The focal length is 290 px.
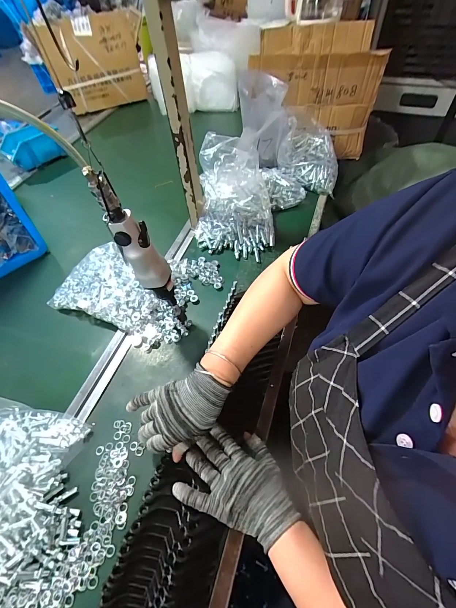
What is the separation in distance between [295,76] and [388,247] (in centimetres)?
71.8

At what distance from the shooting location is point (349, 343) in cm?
27.4

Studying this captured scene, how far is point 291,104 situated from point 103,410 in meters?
0.867

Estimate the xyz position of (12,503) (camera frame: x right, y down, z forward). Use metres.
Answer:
(-0.285, 0.264, 0.384)

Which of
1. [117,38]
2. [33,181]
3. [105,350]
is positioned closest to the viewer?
[105,350]

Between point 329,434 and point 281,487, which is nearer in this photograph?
point 329,434

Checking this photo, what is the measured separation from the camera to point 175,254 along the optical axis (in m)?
0.669

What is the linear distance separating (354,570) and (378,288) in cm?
23.5

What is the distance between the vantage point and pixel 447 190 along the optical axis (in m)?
0.237

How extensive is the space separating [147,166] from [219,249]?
1.366ft

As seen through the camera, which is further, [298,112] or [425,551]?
[298,112]

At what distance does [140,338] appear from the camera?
556 millimetres

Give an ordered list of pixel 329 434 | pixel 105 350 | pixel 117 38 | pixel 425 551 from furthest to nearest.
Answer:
pixel 117 38
pixel 105 350
pixel 329 434
pixel 425 551

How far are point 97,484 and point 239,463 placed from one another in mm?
214

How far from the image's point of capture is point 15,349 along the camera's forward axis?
1.886 feet

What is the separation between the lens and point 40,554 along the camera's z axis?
1.217ft

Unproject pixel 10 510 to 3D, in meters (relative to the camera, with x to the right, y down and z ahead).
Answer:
(-0.288, 0.273, 0.383)

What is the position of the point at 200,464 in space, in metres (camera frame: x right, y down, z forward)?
(-0.037, 0.218, 0.392)

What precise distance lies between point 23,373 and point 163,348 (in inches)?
10.35

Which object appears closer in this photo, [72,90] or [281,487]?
[281,487]

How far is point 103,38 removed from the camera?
111.2 cm

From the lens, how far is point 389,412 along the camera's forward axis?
22.5 cm

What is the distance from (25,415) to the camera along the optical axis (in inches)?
18.11
